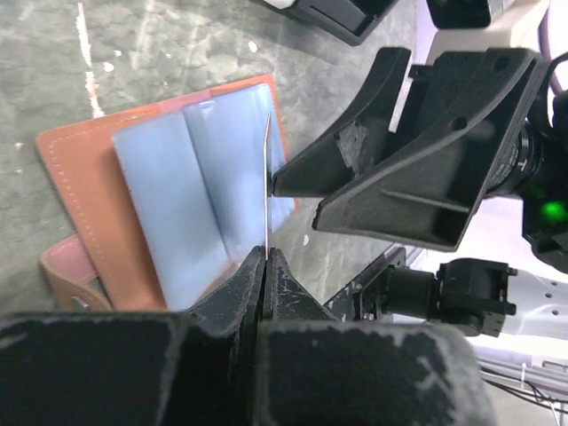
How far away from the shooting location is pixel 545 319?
0.355 m

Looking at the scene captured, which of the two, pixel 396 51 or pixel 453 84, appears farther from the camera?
pixel 396 51

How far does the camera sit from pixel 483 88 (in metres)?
0.162

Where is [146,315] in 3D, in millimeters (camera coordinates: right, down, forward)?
(-14, 10, 35)

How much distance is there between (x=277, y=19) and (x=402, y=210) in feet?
0.584

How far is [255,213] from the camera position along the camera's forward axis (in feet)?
0.741

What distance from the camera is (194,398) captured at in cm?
3.9

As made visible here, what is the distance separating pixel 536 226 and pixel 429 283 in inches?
7.80

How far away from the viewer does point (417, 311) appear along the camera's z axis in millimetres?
436

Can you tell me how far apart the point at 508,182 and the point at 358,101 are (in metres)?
0.108

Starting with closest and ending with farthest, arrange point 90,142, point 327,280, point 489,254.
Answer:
point 90,142 < point 327,280 < point 489,254

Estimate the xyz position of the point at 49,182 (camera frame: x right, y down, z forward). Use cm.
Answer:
(-9.2, -1.3, 13.6)

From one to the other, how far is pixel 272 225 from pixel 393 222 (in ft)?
0.312

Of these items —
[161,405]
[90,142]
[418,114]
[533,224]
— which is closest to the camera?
[161,405]

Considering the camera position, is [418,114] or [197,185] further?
[418,114]

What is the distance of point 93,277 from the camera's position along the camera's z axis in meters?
0.151

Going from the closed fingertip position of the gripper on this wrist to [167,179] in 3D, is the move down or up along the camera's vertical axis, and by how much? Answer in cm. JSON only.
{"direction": "up", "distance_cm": 3.6}

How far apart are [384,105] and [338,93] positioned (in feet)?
0.481

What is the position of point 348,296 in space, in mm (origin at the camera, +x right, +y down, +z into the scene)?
(74, 92, 391)

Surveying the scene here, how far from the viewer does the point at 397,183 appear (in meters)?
0.168

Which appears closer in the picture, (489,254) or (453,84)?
(453,84)

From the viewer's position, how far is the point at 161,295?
17.7cm

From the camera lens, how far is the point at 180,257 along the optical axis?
17.2 centimetres

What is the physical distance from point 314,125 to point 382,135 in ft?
0.326

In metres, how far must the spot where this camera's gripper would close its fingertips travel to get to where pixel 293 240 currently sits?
0.141

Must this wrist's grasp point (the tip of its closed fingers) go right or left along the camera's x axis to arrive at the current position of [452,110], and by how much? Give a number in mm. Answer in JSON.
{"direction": "right", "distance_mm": 81}

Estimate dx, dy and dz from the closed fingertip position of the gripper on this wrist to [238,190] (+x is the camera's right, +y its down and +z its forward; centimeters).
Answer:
(-2.8, -3.4, 6.2)
